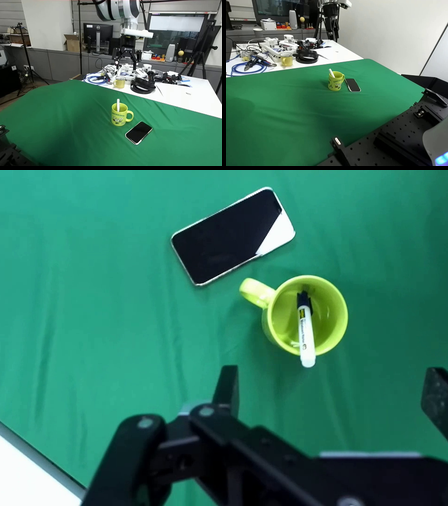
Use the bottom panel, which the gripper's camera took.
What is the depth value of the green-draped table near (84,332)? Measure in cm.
approx. 42.4 cm
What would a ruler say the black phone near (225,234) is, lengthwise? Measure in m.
approx. 0.149 m
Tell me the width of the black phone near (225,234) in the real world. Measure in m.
approx. 0.073 m
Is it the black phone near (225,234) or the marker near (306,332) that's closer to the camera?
the marker
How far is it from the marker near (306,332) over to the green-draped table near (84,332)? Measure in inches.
approx. 10.8 in
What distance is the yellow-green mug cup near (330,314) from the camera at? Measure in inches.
approx. 16.0 in
